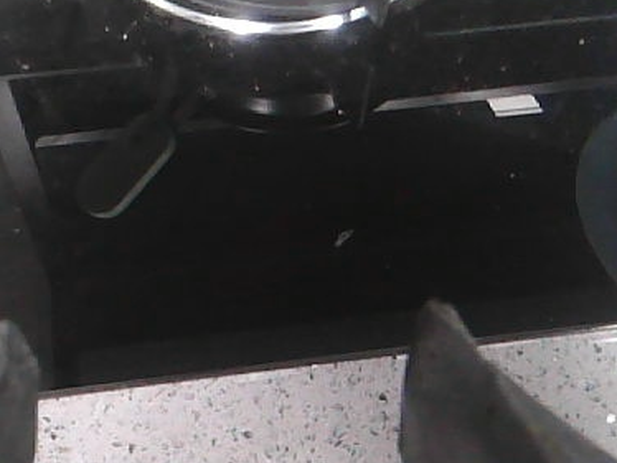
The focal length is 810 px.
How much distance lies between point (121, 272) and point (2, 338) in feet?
0.633

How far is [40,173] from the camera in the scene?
31.2 centimetres

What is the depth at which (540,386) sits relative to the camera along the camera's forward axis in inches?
11.24

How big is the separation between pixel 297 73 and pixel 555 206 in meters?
0.118

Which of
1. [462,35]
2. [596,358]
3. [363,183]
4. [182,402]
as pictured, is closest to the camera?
[182,402]

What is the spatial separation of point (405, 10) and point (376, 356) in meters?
0.170

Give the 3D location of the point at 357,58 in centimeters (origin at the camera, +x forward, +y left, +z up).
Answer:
(35.6, -2.1, 7.6)

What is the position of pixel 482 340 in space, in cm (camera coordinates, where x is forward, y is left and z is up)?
(29.1, -6.0, -3.8)

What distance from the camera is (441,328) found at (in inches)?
4.47

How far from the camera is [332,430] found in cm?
27.1

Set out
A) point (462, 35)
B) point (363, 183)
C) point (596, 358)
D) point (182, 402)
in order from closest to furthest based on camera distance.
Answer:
point (182, 402) → point (596, 358) → point (363, 183) → point (462, 35)

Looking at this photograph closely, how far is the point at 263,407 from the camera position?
27.3 cm

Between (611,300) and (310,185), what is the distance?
0.116 meters

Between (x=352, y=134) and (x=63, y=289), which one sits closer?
(x=63, y=289)

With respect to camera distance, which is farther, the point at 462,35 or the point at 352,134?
the point at 462,35

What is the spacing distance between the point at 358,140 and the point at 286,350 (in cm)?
9.7

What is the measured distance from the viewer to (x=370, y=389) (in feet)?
0.918

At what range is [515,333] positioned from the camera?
294mm

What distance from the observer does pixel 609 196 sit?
326mm

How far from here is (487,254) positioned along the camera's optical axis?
30.9 centimetres

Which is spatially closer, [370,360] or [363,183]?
[370,360]

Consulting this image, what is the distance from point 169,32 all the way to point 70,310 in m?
0.140

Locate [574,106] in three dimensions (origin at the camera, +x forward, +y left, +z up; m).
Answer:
(0.350, -0.111, 0.053)
